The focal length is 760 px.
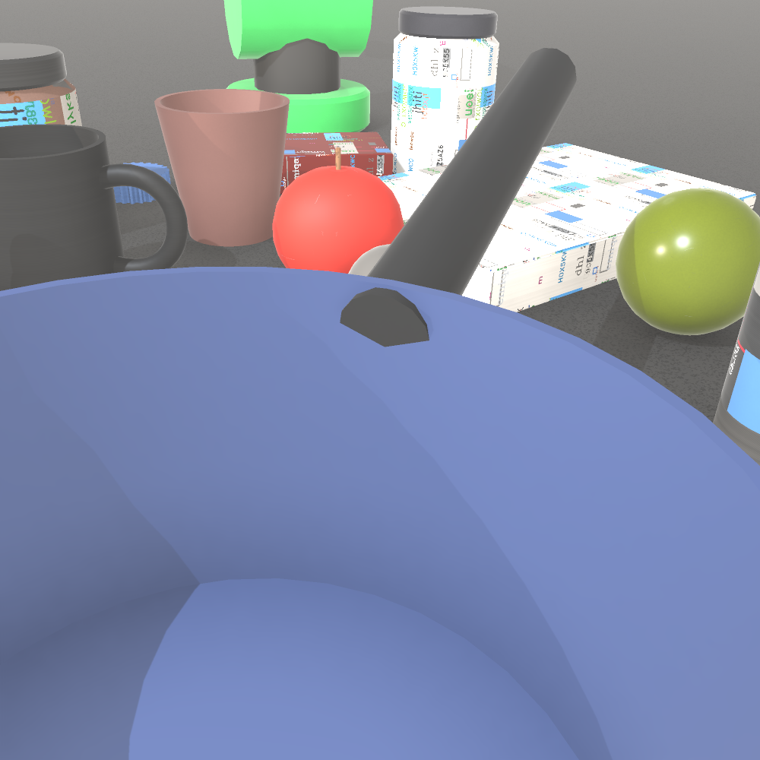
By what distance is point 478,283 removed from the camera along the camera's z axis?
0.368 metres

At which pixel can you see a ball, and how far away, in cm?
[690,261], 31.9 cm

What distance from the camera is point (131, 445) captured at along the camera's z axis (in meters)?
0.184

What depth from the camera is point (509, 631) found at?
18.2 cm

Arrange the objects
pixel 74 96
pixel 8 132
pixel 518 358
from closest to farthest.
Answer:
pixel 518 358, pixel 8 132, pixel 74 96

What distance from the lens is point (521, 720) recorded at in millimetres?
175

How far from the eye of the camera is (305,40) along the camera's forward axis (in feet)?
2.179

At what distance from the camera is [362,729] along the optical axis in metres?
0.173

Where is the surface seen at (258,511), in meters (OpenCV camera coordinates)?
(-0.032, 0.035, 0.201)

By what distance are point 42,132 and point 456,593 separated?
309mm

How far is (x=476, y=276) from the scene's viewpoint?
36.8 cm

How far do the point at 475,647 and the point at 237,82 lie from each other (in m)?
0.666

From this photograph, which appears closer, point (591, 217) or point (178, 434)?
point (178, 434)

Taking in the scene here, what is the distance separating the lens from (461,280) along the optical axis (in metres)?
0.182

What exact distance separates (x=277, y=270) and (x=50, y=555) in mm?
90

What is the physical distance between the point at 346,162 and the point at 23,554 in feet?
1.344

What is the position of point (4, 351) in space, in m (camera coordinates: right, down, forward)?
(-0.079, -0.006, 0.159)

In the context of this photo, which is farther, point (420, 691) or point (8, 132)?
point (8, 132)

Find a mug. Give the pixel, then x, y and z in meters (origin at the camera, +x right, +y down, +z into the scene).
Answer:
(72, 207), at (-0.135, -0.076, 0.332)
